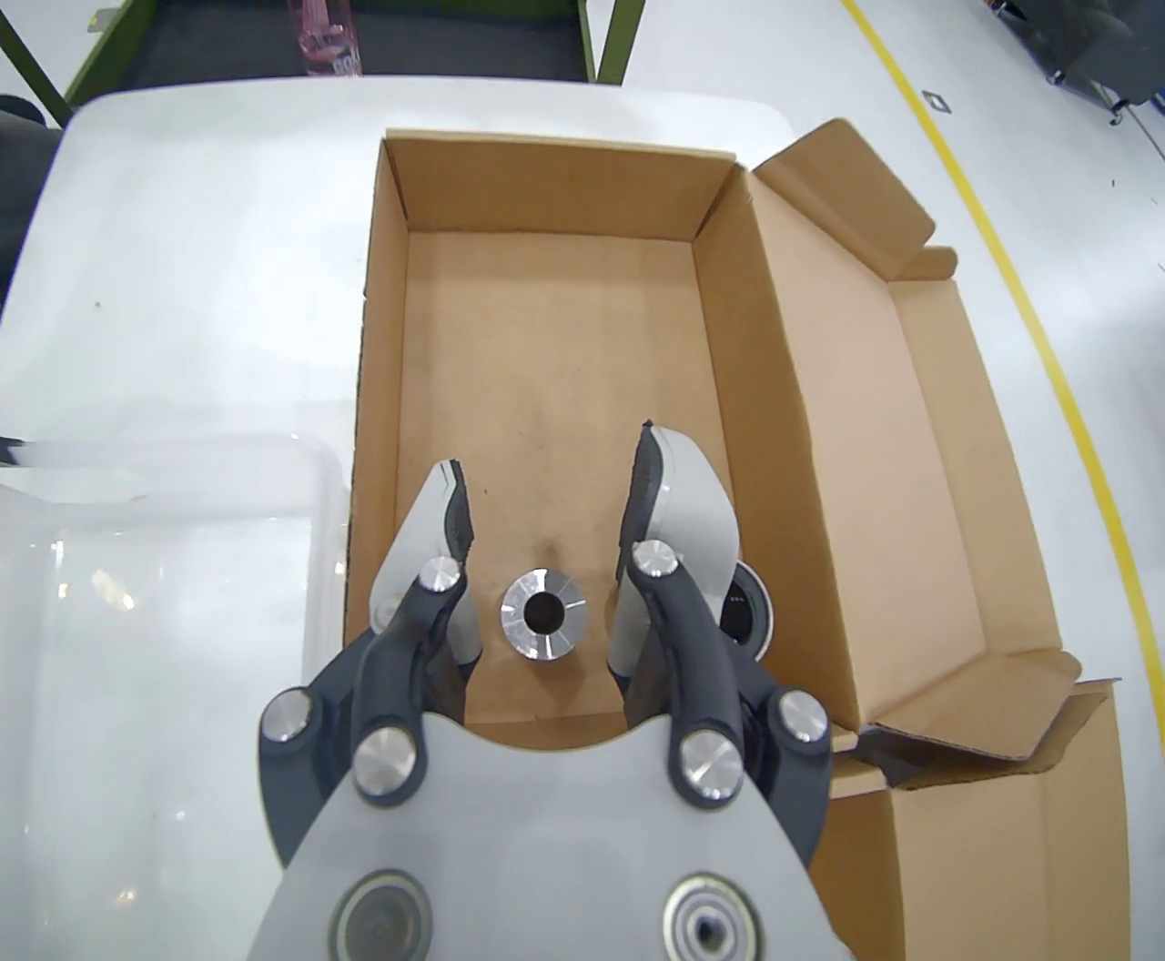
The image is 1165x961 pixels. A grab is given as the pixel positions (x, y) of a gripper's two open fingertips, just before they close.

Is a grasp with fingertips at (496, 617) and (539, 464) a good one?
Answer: No

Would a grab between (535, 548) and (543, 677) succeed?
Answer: Yes

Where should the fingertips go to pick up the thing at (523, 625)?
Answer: [[498, 656], [580, 566]]

